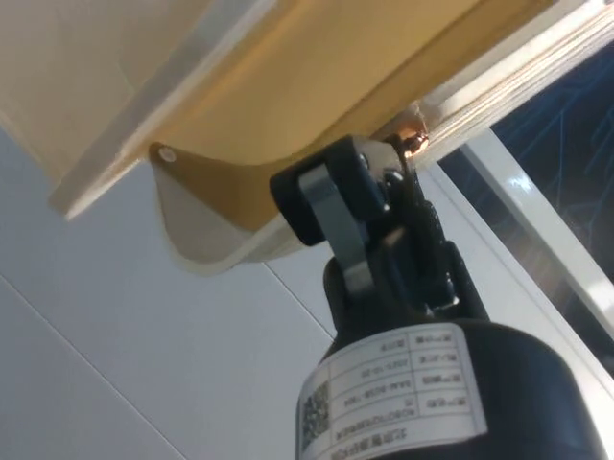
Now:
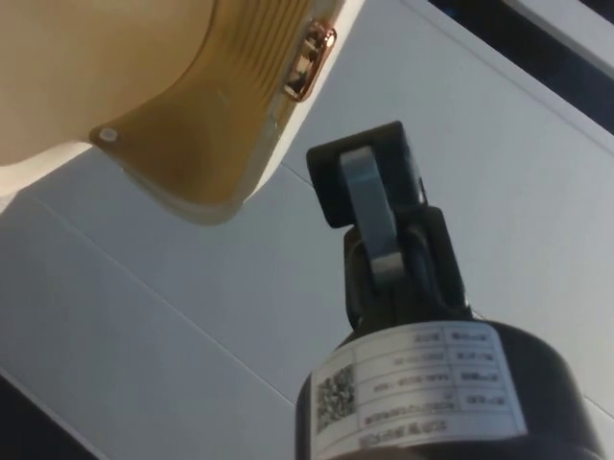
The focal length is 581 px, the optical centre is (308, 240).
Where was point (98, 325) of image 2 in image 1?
out of view
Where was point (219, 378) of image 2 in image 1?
[51, 368]
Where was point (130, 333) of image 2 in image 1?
out of view
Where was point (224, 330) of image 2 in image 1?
[67, 317]
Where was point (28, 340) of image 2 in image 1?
out of view
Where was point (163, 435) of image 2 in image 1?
out of view
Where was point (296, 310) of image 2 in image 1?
[154, 307]
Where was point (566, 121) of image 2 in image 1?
[431, 176]
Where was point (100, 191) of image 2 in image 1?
out of view
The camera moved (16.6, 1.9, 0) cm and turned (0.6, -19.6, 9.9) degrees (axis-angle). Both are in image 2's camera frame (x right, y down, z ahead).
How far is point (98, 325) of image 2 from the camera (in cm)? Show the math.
Same point in image 1: out of view, so can't triangulate
Depth by eye ≈ 138.9 cm
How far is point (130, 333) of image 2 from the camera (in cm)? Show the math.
Same point in image 1: out of view, so can't triangulate
Depth by eye ≈ 137.9 cm
